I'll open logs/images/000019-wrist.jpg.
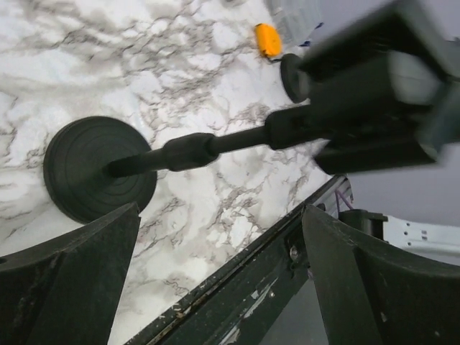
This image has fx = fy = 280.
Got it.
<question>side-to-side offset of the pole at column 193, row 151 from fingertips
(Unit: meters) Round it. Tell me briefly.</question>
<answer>Close to 0.02 m left.</answer>
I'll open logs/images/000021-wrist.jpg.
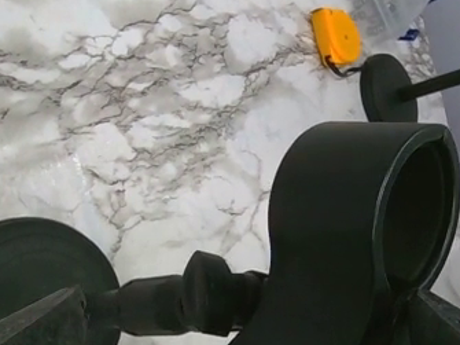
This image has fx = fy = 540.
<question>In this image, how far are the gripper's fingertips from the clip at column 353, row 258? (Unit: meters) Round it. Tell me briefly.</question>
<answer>0.03 m, roughly.</answer>
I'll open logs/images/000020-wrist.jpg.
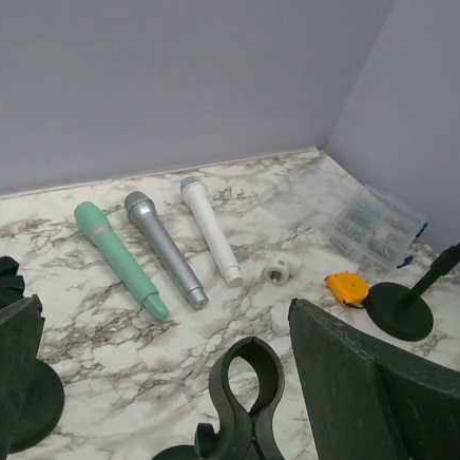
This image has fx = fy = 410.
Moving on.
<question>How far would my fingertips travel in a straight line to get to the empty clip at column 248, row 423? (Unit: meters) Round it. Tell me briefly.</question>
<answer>About 0.15 m.</answer>
